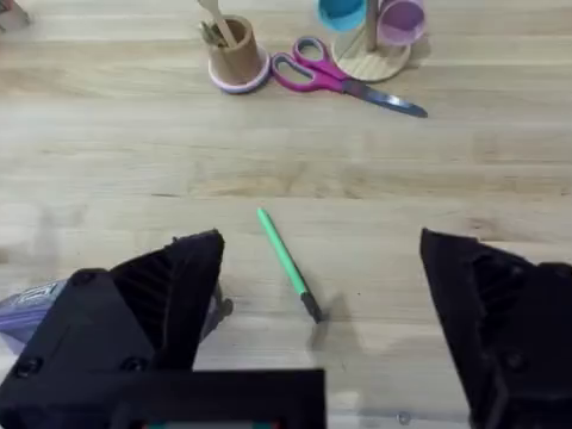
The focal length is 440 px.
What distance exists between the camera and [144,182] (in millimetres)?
540

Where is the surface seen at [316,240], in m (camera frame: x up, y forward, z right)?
(-0.028, 0.483, 0.034)

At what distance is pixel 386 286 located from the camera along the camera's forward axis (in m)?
0.455

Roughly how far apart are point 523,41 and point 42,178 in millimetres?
624

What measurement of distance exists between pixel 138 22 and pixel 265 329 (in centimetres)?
46.3

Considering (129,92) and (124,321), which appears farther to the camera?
(129,92)

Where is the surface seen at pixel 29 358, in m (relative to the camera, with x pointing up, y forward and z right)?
(-0.036, 0.116, -0.065)

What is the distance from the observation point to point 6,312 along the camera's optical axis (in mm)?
415

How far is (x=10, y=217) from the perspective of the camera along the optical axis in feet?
1.818

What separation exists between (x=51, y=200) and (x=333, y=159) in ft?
1.132

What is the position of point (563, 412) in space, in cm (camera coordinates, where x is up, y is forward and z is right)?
(-4.6, 9.6, 6.4)

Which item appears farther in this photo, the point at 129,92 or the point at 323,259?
the point at 129,92

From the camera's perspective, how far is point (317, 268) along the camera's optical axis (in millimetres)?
473

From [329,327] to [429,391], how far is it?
0.115 m

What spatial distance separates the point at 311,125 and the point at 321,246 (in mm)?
152

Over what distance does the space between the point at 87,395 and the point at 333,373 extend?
0.367 m

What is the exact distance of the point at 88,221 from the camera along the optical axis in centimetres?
53.5

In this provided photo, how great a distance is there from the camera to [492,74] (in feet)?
1.686

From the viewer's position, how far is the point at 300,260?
47.9 cm

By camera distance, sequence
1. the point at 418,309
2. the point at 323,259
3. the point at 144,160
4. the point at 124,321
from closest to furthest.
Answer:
the point at 124,321
the point at 418,309
the point at 323,259
the point at 144,160

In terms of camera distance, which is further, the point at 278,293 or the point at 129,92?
the point at 129,92

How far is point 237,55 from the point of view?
50.8 cm

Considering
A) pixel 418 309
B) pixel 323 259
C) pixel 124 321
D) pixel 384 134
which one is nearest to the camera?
pixel 124 321
